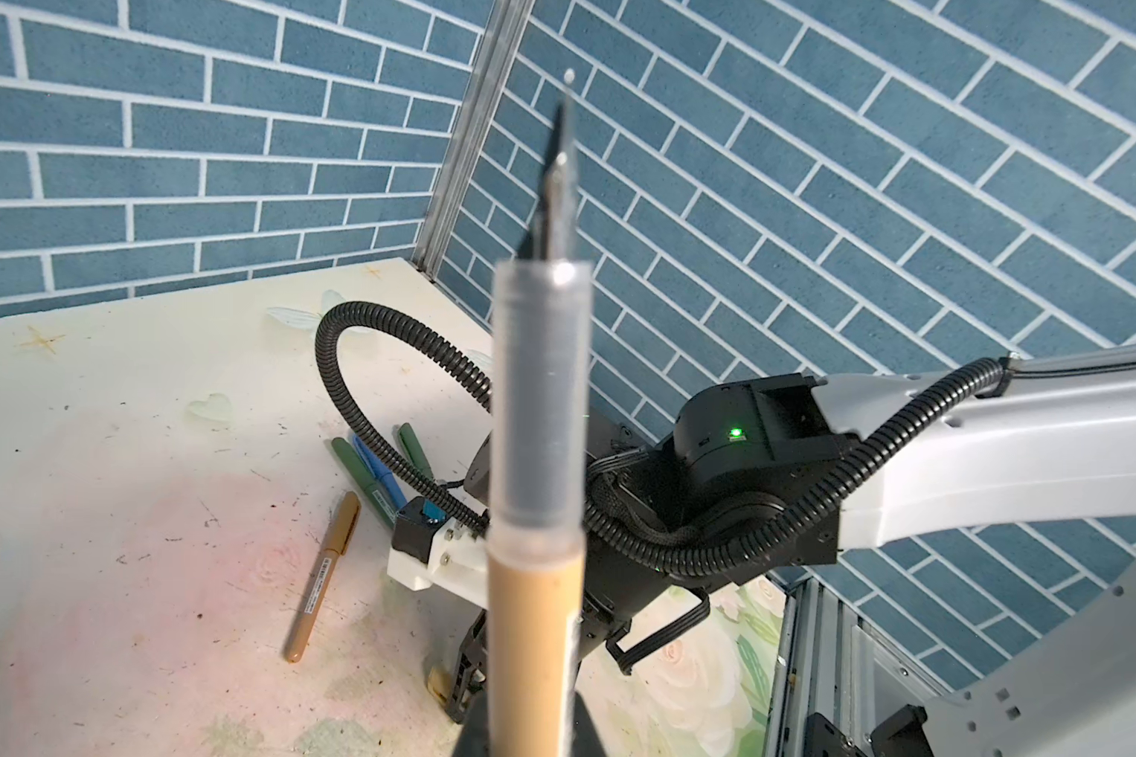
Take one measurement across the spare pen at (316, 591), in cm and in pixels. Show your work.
Real size ≈ 13.2 cm
Opposite edges: (290, 663), (354, 493)
Apparent size = √((354 − 290)² + (663 − 493)²) = 182 px
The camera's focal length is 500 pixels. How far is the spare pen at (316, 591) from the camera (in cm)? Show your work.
Depth = focal length × real size / apparent size = 500 × 13.2 / 182 = 36.3 cm
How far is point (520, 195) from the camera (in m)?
0.717
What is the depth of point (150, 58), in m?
0.385
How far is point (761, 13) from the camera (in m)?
0.510
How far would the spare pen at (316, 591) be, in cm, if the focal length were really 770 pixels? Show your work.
Depth = focal length × real size / apparent size = 770 × 13.2 / 182 = 55.8 cm
